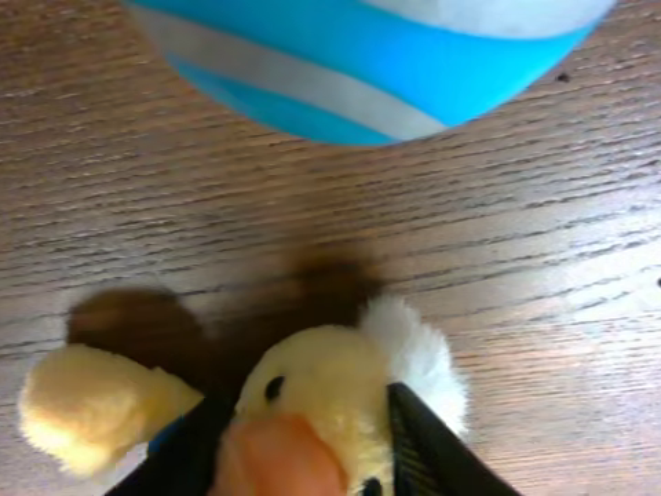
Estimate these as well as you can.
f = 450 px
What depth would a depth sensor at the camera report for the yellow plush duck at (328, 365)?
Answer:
About 9.1 centimetres
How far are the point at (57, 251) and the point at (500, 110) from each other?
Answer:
About 10.7 centimetres
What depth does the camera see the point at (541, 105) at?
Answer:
About 9.3 centimetres
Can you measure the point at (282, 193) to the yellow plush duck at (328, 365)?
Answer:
About 3.9 centimetres
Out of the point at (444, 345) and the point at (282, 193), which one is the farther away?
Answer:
The point at (444, 345)
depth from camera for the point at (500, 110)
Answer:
About 9.3 centimetres
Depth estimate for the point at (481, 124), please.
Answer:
About 9.4 centimetres
